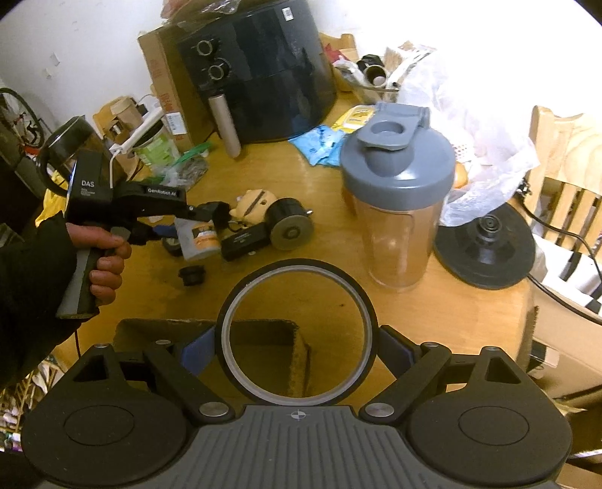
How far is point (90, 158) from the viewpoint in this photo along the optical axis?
0.240m

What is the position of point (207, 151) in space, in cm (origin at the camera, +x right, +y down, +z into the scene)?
(-20.9, -25.6, 59.7)

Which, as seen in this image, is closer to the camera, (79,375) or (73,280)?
(79,375)

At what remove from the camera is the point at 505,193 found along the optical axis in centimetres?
24.4

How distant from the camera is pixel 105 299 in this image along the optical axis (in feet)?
0.822

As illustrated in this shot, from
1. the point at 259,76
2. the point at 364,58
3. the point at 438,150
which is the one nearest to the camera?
the point at 438,150

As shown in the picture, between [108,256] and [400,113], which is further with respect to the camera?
[108,256]

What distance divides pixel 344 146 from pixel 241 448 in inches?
8.11

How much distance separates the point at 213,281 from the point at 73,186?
23.2cm

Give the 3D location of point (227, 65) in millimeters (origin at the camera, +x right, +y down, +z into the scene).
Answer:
(-122, -343, 395)

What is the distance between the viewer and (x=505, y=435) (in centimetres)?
3.9

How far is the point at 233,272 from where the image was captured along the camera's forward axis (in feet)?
1.266

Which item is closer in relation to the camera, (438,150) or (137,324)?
(438,150)

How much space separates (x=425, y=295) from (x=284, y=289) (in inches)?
6.73

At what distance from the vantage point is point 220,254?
0.409m

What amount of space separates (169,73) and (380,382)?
2.084 ft

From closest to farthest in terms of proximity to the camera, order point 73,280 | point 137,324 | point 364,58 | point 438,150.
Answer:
point 438,150
point 73,280
point 137,324
point 364,58

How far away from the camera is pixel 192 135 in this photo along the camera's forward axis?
0.581 metres

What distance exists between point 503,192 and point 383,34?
0.540 metres

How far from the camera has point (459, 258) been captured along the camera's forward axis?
291 millimetres

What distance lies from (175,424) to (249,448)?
0.017m

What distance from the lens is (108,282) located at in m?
0.250

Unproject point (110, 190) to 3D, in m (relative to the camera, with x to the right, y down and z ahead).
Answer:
(-0.202, -0.077, 0.250)
